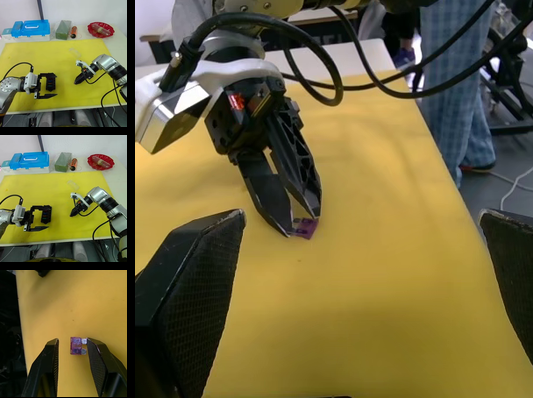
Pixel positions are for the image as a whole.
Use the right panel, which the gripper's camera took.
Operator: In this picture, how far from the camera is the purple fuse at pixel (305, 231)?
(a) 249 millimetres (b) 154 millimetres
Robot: (a)
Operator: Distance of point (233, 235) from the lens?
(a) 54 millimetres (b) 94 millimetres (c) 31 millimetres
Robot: (b)
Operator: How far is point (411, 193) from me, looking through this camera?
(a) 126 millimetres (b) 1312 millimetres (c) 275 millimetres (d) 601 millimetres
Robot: (c)
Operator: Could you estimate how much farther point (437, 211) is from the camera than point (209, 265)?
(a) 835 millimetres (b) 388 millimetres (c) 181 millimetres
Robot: (c)
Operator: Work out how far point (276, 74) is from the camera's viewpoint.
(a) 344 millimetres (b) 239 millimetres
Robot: (b)
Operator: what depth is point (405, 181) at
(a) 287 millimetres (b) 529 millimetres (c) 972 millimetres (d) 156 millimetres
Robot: (a)
